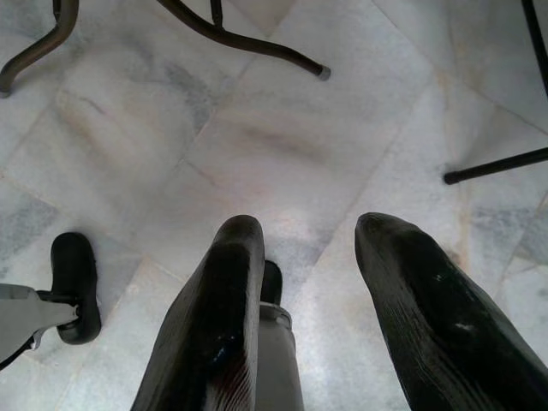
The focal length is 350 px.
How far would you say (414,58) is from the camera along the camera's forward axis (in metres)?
0.69

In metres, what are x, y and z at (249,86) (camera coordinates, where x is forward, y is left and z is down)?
(0.666, 0.050, -0.224)

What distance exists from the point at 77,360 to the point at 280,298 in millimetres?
379

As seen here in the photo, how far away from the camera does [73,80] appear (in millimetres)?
652

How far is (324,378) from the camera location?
2.007 ft

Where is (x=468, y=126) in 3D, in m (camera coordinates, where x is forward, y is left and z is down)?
(0.682, -0.387, -0.150)

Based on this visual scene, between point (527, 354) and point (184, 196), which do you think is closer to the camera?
point (527, 354)

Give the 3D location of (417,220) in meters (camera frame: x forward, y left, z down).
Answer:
(0.656, -0.273, 0.037)

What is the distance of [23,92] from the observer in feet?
2.12

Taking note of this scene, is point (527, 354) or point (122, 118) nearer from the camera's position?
point (527, 354)

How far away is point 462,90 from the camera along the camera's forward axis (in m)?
0.69

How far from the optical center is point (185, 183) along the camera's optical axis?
0.64 metres

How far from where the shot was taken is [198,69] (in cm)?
66.6

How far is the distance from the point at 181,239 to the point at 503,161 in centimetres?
62.3

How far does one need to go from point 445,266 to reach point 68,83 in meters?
0.76

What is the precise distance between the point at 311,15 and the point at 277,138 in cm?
26.6

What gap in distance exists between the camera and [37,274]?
614 mm

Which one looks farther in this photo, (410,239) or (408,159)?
(408,159)

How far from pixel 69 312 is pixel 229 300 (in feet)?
2.02

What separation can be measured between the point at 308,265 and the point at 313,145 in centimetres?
22.8

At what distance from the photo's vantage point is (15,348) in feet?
1.38
